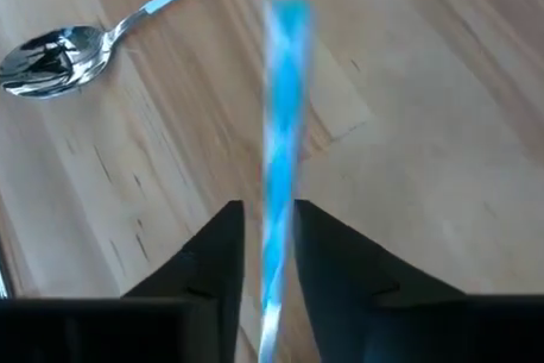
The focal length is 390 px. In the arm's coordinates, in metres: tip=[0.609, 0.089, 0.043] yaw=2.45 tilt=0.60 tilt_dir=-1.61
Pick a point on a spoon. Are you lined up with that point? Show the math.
Spoon: at (58, 61)
Spot straight below the gripper: (304, 213)
Gap right in the image: about -0.106 m
Gap up in the image: about 0.069 m
Image right, in the arm's axes = (cos(yaw), sin(yaw)) = (cos(2.45), sin(2.45)) = (-0.770, 0.638)
Image up, in the arm's axes = (-sin(yaw), cos(yaw)) = (-0.638, -0.770)
Move = gap right * image right + gap up * image up = -0.106 * (-0.770, 0.638) + 0.069 * (-0.638, -0.770) = (0.038, -0.121) m
Goal = tip + move = (0.609, 0.089) + (0.038, -0.121) = (0.647, -0.032) m
Length of the move = sqrt(0.038^2 + (-0.121)^2) = 0.127 m
Lined up (within 0.02 m)? 0.127 >= 0.02, so no
